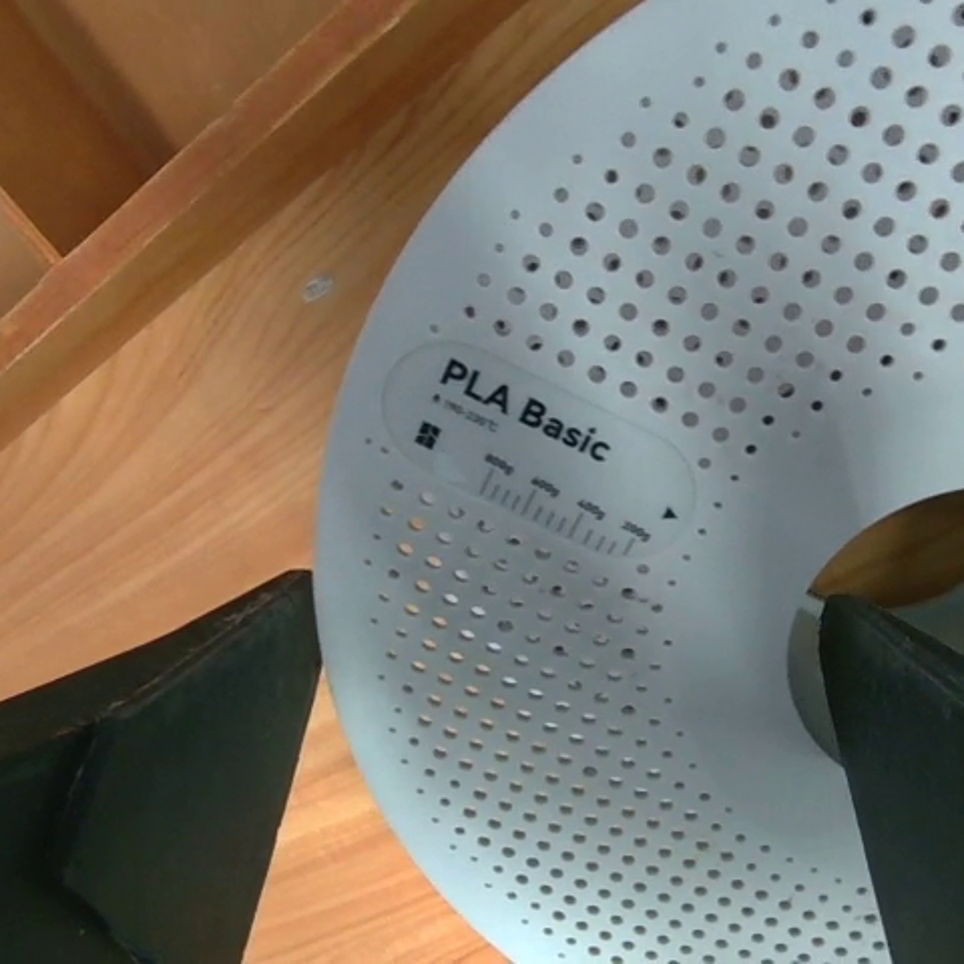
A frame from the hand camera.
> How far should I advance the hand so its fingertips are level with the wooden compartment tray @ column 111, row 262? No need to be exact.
approximately 3 cm
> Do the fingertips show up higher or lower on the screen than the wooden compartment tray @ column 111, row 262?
lower
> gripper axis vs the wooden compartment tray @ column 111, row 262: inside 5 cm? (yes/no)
no
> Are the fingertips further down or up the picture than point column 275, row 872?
up
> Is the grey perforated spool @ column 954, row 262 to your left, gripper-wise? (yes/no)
no
